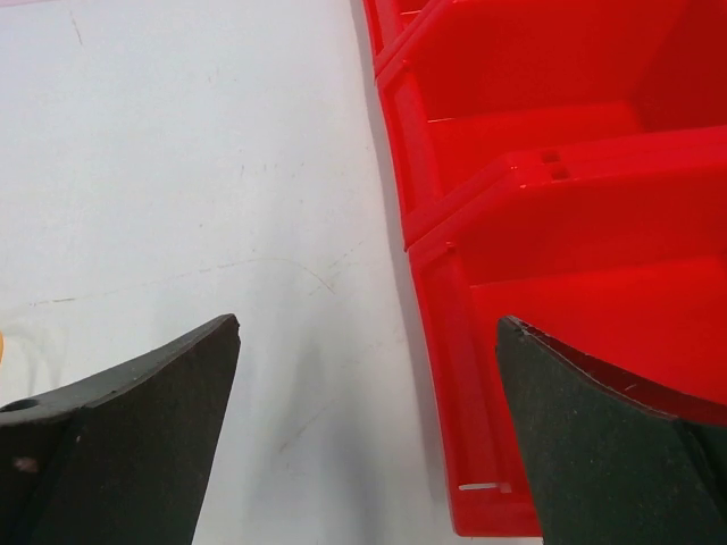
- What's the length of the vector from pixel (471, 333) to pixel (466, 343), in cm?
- 0.5 cm
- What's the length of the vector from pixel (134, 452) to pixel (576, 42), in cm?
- 28.5 cm
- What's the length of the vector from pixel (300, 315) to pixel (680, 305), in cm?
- 19.2 cm
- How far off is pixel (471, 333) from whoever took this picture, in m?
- 0.174 m
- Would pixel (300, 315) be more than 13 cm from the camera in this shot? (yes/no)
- Yes
